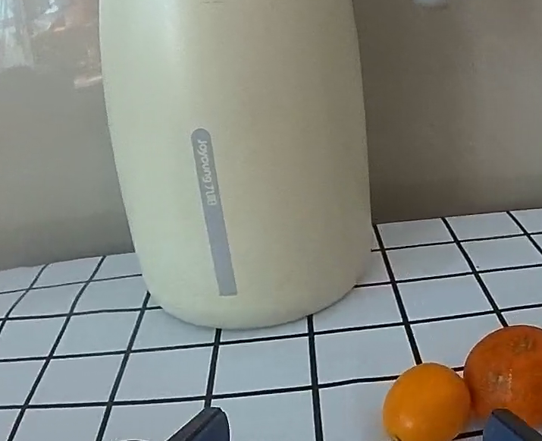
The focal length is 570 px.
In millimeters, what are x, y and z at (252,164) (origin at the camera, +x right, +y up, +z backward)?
(-8, 24, -248)

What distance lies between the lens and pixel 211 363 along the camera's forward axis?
0.263 meters

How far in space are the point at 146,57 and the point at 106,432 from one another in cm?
16.3

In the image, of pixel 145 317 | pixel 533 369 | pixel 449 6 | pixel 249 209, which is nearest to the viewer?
pixel 533 369

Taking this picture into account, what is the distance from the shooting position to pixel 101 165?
0.401 metres

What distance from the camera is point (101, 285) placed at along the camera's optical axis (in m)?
0.350

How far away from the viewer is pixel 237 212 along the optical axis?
0.829 ft

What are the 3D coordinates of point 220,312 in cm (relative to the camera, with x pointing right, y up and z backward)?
(-2.5, -4.4, -27.5)

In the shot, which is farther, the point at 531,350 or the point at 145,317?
the point at 145,317

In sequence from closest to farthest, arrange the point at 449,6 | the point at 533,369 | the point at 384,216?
the point at 533,369 → the point at 449,6 → the point at 384,216

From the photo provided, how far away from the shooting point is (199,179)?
248 mm

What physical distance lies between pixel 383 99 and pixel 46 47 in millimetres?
240

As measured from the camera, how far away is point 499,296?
0.277m

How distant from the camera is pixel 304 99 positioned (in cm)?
25.0

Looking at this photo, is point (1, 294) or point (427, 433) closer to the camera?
point (427, 433)

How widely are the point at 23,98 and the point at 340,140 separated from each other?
0.824ft

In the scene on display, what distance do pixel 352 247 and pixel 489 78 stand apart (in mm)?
172

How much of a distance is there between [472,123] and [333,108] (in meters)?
0.161

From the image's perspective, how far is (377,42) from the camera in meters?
0.360

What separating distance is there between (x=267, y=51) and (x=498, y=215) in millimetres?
215

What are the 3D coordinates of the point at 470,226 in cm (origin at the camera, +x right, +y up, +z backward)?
(13.0, -0.3, -35.7)

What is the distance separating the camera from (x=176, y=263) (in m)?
0.274

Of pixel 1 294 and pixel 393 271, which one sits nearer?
pixel 393 271
